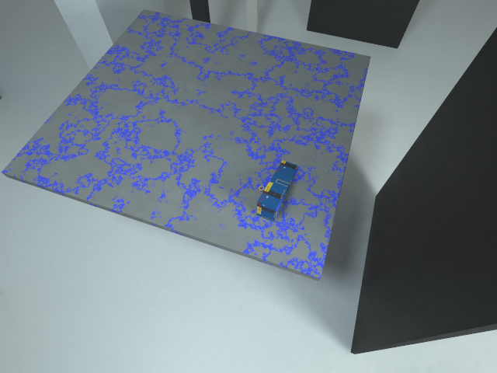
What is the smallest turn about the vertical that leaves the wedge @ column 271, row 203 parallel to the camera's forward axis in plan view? 24 deg.
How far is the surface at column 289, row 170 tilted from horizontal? 23 deg.
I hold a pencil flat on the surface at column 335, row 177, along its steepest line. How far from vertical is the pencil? 90 deg.
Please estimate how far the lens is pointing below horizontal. 60 deg.
